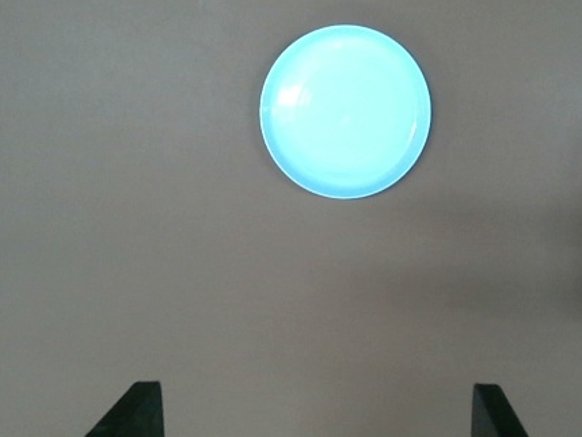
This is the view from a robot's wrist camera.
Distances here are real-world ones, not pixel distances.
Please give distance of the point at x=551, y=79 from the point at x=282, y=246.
About 35.5cm.
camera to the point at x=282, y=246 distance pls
About 61.2cm.
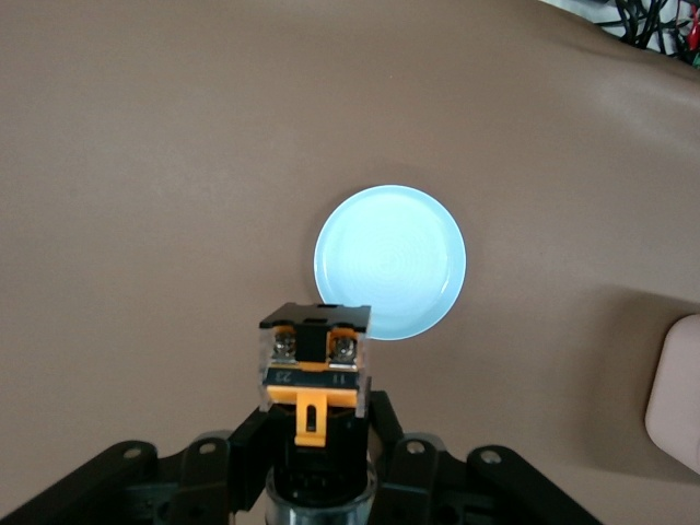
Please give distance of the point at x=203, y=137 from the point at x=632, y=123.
About 54.6cm.
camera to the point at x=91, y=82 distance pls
About 46.0cm.
